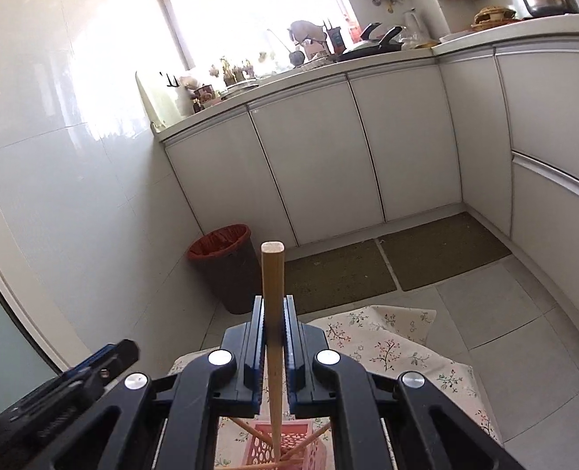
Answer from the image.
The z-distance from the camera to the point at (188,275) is one hundred centimetres.
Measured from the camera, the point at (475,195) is ninety-three centimetres away.
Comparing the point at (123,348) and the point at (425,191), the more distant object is the point at (425,191).
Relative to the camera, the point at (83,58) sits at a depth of fifty-seven centimetres.
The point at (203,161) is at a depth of one hundred five centimetres.
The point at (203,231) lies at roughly one hundred twenty centimetres from the camera.
